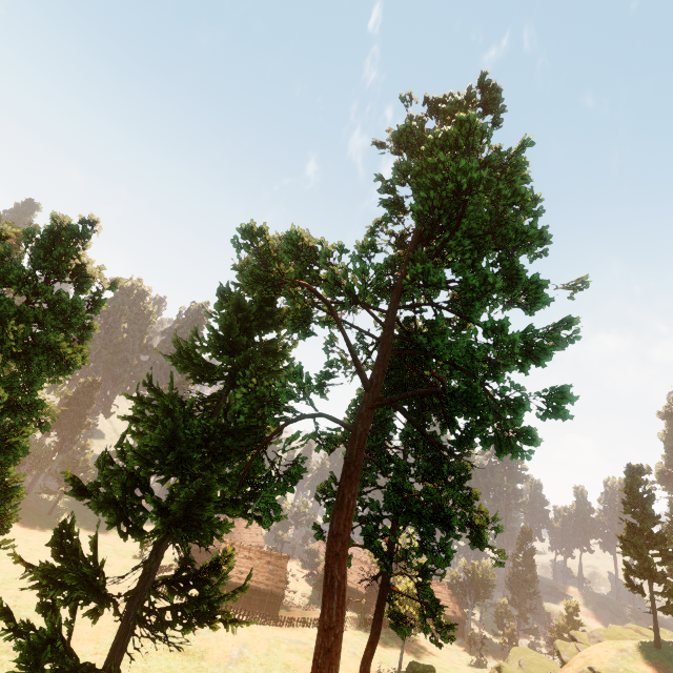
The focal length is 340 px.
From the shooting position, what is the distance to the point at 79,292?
14.9 metres

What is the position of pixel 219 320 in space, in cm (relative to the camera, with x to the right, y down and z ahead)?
(-672, -93, 1928)

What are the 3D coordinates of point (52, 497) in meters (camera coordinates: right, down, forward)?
(-58.22, 33.04, 68.88)

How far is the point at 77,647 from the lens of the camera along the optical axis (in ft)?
105

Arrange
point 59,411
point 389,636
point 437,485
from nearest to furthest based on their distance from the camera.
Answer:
1. point 437,485
2. point 389,636
3. point 59,411

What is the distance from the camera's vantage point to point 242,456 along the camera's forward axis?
1468 cm

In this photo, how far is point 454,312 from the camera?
51.1 ft

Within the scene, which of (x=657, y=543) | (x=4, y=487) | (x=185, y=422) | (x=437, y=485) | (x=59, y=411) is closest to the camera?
(x=4, y=487)

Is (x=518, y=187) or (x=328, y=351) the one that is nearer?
(x=518, y=187)

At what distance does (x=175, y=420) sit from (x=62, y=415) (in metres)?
71.6

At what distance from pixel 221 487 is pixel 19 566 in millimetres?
46526

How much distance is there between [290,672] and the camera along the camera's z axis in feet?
124

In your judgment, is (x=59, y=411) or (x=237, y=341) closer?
(x=237, y=341)

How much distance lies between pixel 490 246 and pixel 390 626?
924 inches

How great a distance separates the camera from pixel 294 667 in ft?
128

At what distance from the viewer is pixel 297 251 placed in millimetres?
14750

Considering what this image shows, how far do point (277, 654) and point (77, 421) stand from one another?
58.6 m

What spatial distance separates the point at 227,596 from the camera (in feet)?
54.0

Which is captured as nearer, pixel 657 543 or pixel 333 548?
pixel 333 548

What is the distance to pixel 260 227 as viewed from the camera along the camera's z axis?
603 inches

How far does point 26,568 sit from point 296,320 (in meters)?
16.3

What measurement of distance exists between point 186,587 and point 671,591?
4291 centimetres

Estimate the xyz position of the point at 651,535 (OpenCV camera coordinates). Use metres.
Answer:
(31.85, 20.15, 34.03)
